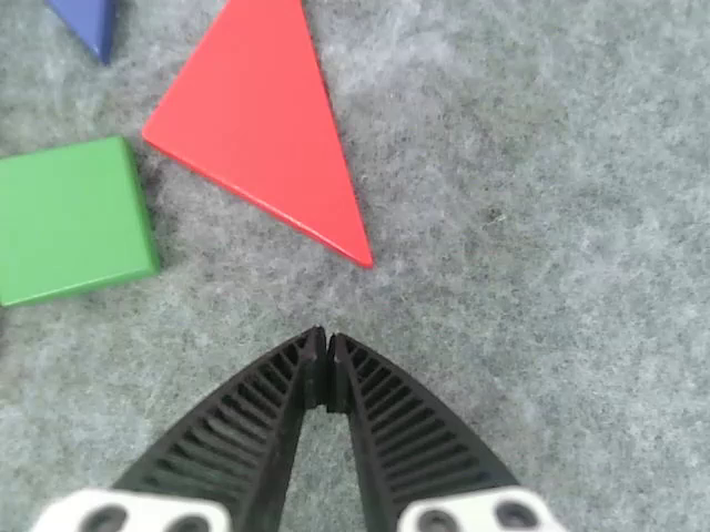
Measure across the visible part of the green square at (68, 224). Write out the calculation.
Physical size: about 3.5 cm
Opposite edges: (53, 149), (81, 290)
Apparent size = sqrt((81 - 53)^2 + (290 - 149)^2) = 144 px
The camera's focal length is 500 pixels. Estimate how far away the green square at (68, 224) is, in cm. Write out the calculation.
Depth = focal length * physical size / apparent size = 500 * 3.5 / 144 = 12.2 cm
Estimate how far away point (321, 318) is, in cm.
13.4
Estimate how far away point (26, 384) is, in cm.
12.5
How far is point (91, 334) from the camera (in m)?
0.128
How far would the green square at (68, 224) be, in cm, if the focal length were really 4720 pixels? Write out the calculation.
Depth = focal length * physical size / apparent size = 4720 * 3.5 / 144 = 114.7 cm
